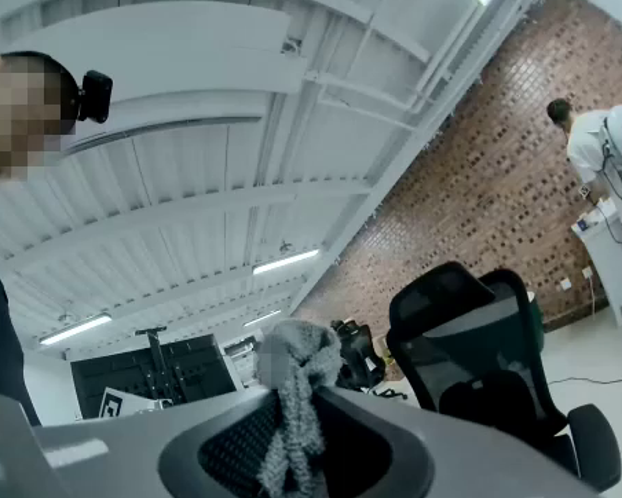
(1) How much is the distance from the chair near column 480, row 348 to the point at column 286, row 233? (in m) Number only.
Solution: 3.00
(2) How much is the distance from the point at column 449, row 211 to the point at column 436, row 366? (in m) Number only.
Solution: 2.21
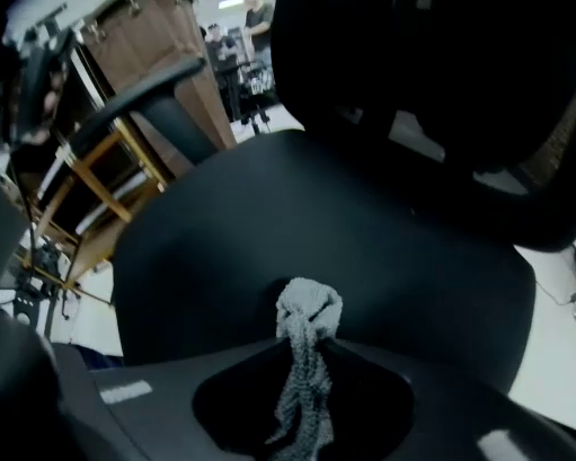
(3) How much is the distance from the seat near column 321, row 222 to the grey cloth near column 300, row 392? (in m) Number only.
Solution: 0.16
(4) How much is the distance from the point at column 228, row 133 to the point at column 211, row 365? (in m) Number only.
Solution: 0.84
